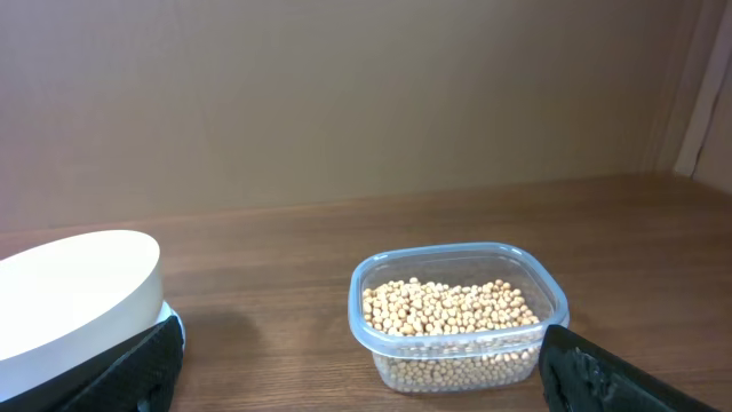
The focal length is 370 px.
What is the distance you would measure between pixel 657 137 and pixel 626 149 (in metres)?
0.050

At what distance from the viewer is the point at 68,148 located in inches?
22.92

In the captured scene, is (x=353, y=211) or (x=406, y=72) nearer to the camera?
(x=406, y=72)

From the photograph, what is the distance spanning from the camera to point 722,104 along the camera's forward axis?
555 millimetres

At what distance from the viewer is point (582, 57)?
55.0 cm

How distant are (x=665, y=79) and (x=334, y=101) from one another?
513 millimetres

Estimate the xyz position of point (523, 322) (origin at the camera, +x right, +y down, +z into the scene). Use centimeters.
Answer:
(12.9, 9.3, 29.5)

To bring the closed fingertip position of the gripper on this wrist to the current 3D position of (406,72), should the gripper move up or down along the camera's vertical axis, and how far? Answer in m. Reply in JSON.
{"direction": "up", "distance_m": 0.232}

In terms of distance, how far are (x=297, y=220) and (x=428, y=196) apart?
8.56 inches

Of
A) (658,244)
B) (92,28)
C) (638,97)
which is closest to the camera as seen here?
(658,244)

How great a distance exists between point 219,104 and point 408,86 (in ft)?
0.948

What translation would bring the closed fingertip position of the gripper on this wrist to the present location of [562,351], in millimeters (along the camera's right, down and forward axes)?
(47, -1, -9)

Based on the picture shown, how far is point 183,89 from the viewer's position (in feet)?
1.804

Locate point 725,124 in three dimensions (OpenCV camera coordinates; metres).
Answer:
(0.544, -0.122, 0.551)

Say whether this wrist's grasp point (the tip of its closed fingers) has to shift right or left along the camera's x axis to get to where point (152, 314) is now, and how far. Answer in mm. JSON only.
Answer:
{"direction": "left", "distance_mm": 172}

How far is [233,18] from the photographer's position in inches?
20.15

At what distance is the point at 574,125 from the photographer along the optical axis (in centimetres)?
59.5

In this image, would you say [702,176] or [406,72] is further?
[702,176]

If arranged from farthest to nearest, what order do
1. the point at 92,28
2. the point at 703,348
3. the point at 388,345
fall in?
the point at 92,28
the point at 703,348
the point at 388,345

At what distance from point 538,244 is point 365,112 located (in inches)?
12.18

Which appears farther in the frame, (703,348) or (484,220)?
(484,220)

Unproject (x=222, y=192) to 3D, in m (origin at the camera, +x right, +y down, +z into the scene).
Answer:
(-0.235, -0.021, 0.623)

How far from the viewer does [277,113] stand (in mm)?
570

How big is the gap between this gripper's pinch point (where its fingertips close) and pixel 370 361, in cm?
25.0

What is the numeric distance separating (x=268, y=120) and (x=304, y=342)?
1.169 ft

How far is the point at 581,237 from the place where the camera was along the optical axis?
46.9cm

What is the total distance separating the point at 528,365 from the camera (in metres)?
0.265
